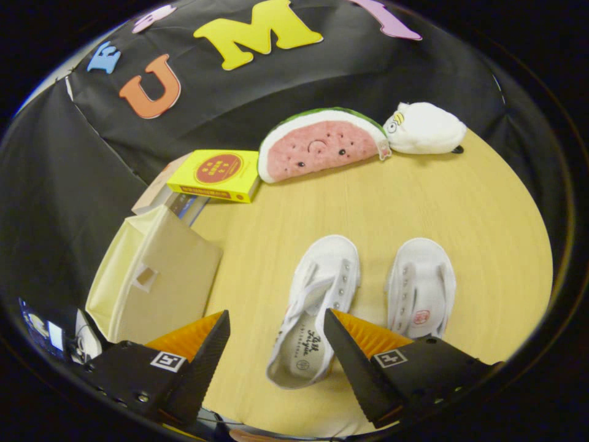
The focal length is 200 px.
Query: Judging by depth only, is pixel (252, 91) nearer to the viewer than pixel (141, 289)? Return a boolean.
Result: False
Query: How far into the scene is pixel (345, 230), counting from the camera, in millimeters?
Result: 326 mm
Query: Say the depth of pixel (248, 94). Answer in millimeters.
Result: 530 mm
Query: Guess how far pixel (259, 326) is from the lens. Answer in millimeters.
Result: 256 mm
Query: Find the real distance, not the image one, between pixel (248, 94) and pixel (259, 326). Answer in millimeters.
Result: 745 mm
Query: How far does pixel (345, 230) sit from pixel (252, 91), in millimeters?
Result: 602 mm
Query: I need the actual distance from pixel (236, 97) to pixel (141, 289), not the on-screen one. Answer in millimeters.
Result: 699 mm
